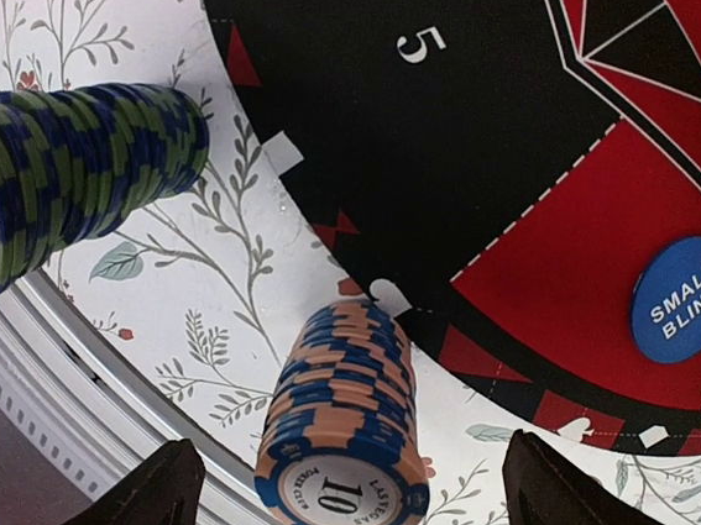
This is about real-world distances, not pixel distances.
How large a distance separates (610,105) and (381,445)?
4.54 inches

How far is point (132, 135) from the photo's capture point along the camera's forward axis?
9.3cm

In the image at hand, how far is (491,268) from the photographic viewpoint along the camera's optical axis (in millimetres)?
129

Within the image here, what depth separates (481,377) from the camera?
14.1cm

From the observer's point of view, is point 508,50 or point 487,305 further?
point 487,305

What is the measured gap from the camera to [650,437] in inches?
5.47

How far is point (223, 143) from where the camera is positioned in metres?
0.132

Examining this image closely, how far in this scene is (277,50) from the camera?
0.388 feet

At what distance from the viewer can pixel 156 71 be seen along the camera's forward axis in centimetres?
12.8

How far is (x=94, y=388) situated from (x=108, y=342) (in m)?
0.033

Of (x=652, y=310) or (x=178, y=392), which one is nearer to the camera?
(x=652, y=310)

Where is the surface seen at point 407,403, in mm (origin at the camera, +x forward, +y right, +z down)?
(100, 14, 35)

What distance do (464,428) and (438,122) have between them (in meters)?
0.112

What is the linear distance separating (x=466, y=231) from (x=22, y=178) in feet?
0.384

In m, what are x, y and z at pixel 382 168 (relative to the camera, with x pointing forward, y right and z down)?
(0.125, 0.010, -0.028)

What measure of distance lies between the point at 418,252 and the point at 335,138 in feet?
0.143

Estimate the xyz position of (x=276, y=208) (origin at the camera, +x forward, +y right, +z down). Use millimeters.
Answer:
(136, -24, -18)

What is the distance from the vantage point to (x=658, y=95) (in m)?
0.102

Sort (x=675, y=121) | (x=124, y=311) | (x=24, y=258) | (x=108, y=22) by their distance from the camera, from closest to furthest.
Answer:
(x=24, y=258), (x=675, y=121), (x=108, y=22), (x=124, y=311)

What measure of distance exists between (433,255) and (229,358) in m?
0.088

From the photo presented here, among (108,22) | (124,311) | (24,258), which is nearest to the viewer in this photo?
(24,258)

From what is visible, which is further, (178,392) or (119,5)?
(178,392)

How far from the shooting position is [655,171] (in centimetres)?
11.0
